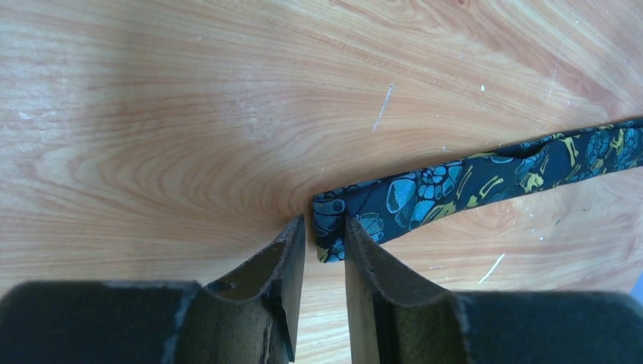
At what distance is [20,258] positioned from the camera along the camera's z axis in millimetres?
102

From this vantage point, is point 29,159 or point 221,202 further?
point 221,202

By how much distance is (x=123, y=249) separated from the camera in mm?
117

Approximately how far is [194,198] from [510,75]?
0.186m

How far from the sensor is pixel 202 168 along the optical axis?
0.396 ft

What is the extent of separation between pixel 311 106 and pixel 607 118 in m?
0.293

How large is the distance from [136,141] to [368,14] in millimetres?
100

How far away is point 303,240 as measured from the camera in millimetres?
130

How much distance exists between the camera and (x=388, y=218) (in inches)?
6.50

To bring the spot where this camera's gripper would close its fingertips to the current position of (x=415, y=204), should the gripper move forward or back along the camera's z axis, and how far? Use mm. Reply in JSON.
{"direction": "forward", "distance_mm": 23}

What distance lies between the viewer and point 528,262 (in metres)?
0.309

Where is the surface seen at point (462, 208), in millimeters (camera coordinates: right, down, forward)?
(81, 14, 196)

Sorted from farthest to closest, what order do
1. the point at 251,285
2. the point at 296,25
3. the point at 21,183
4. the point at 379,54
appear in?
the point at 379,54
the point at 296,25
the point at 21,183
the point at 251,285

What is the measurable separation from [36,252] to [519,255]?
32.9cm

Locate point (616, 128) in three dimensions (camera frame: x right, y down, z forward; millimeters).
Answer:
(244, -48, 274)

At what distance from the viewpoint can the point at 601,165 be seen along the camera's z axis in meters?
0.277

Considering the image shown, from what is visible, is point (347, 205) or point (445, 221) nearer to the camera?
point (347, 205)

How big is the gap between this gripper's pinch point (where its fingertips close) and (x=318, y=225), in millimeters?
3

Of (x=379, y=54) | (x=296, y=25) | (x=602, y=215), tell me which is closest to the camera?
(x=296, y=25)

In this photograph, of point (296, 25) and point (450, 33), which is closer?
point (296, 25)

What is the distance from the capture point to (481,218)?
0.235 m

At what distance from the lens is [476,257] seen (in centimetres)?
25.2

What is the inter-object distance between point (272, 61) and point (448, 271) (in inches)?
7.63

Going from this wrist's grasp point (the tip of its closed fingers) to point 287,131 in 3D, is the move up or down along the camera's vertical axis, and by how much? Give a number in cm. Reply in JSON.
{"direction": "up", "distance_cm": 3.9}

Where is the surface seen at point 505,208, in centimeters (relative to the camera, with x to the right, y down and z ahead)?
(13.5, 1.8, 24.7)

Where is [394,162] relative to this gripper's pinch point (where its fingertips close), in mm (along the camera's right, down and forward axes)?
(36, -29, 20)
